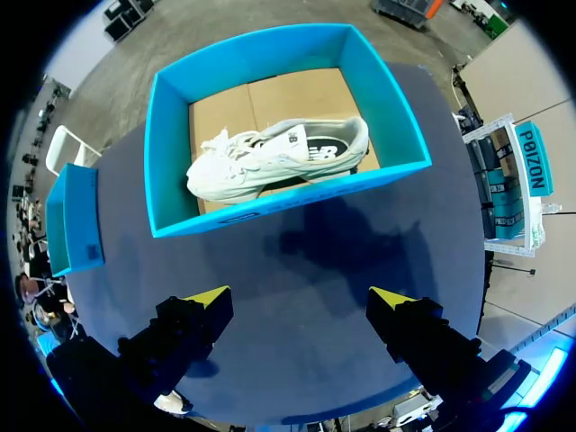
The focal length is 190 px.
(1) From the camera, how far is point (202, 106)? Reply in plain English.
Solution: 31.9 centimetres, roughly.
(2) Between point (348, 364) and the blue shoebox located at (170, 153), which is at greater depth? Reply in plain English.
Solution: Point (348, 364), it's more distant.
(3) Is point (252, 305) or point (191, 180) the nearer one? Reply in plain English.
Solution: Point (191, 180), by the look of it.
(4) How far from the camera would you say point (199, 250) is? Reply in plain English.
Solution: 32.7 centimetres from the camera.
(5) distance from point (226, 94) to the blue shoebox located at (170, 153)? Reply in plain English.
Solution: They're about 18.8 centimetres apart.
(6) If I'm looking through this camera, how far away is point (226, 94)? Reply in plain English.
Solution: Looks like 32.1 centimetres.
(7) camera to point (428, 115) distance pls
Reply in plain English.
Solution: 33.8 centimetres from the camera.
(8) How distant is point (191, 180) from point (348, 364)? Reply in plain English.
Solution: That's roughly 49.0 centimetres.
